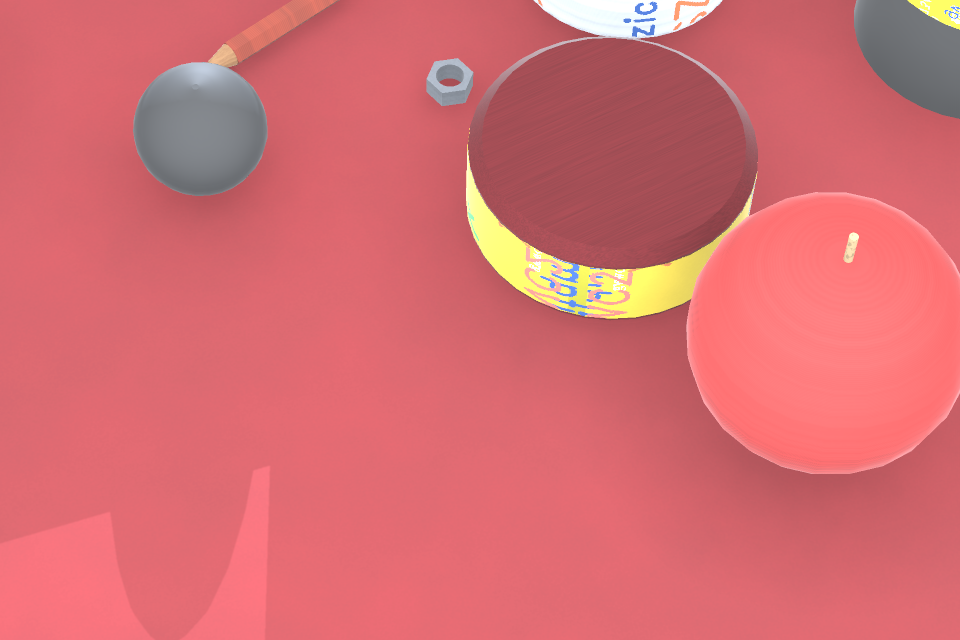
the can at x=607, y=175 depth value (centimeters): 69.1
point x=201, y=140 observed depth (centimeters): 69.7
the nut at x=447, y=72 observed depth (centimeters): 75.2
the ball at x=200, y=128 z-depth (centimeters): 69.7
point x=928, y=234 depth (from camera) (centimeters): 65.2
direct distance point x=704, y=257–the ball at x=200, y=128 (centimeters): 15.1
